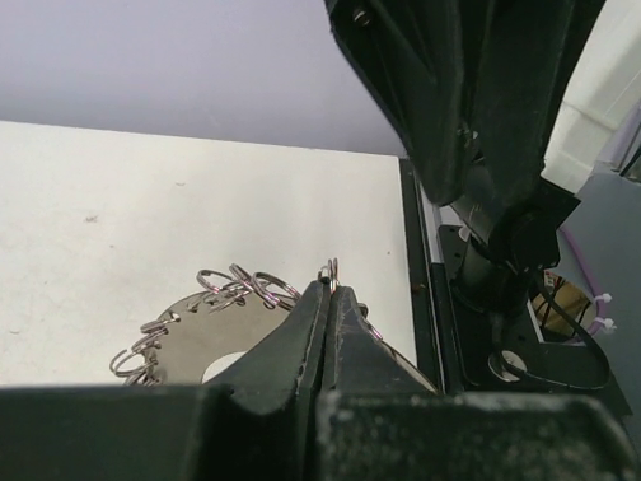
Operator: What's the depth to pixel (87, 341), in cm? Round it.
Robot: 39 centimetres
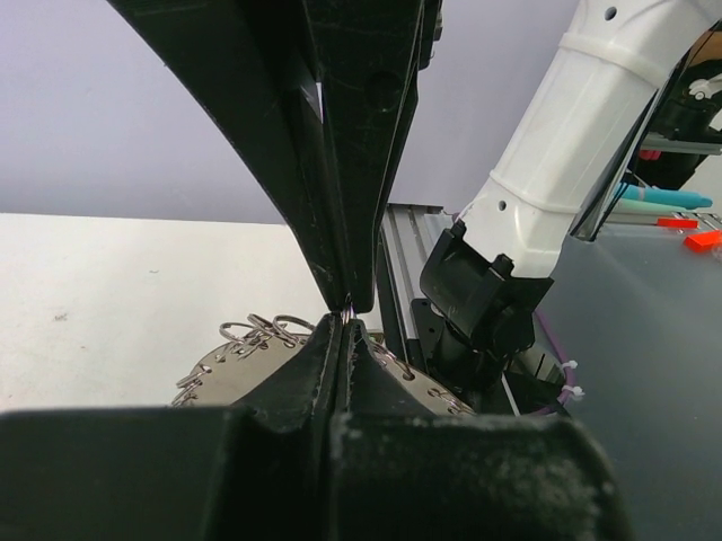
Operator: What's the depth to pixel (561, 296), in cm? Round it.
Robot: 53 centimetres
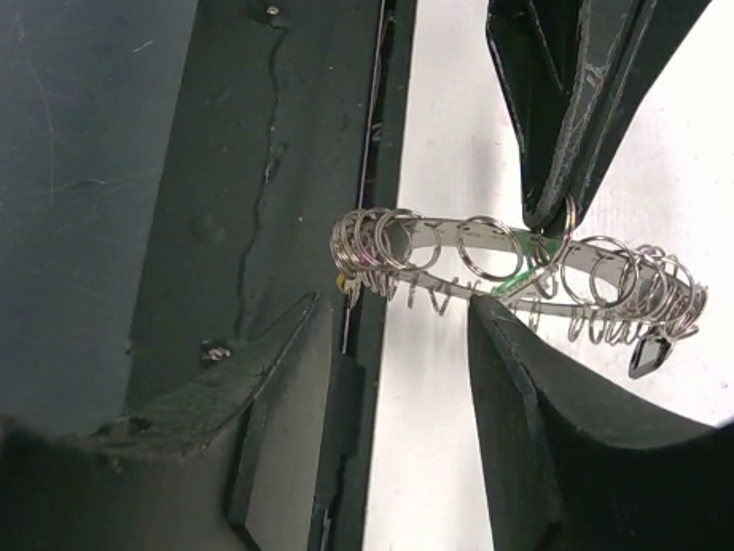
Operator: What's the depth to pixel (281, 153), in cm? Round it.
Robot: 42 centimetres
